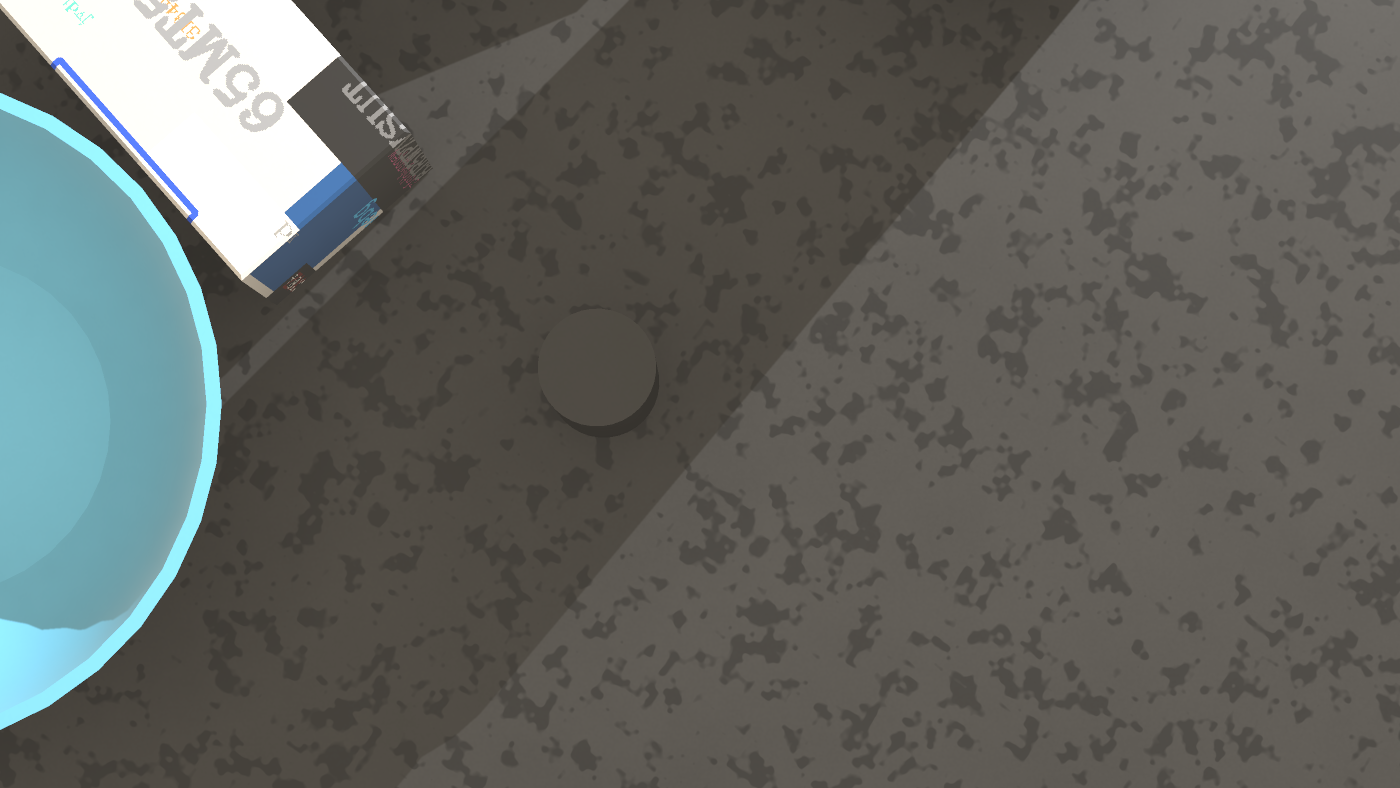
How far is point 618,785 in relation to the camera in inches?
18.83

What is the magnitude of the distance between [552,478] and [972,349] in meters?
0.095

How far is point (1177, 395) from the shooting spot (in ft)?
1.593

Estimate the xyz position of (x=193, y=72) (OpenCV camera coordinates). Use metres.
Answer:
(-0.102, -0.065, 0.453)

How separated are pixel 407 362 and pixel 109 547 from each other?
0.074 m

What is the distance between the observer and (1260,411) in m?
0.485

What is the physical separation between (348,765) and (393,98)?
14.5 cm

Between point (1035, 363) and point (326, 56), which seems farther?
point (1035, 363)

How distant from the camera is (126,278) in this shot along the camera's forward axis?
1.543 ft

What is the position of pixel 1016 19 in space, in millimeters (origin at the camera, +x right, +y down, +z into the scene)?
(70, -82, 493)

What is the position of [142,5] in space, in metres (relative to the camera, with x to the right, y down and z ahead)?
(-0.113, -0.079, 0.454)

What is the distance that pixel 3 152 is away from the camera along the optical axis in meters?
0.465

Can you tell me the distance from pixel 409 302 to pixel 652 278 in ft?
0.174

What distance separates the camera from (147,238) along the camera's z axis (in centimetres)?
45.5

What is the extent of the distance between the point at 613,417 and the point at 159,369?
98mm

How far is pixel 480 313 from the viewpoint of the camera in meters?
0.488

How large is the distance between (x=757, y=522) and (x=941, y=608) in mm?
44

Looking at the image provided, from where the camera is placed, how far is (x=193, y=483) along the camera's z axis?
1.464 ft

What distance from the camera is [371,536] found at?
48.3cm

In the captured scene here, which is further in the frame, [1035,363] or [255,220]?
[1035,363]
